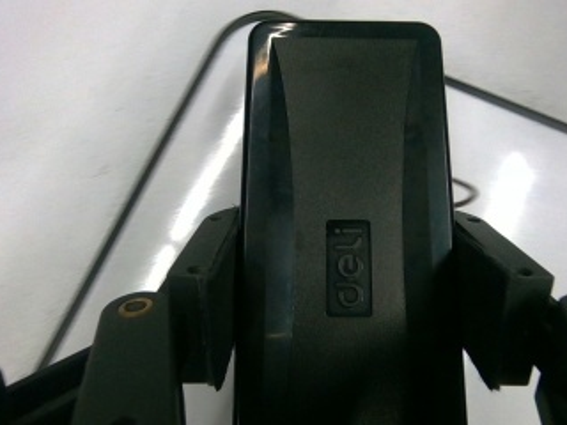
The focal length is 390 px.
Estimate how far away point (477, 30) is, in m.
0.13
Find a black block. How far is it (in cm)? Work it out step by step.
Pixel: (342, 220)
Opposite edges: (243, 223), (450, 223)
Size in pixels = 450 − 243 = 207 px
Physical size ≈ 4.2 cm
Depth = focal length × physical size / size in pixels = 390 × 4.2 / 207 = 7.9 cm
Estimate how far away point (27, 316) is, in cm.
11.8
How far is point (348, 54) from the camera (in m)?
0.09
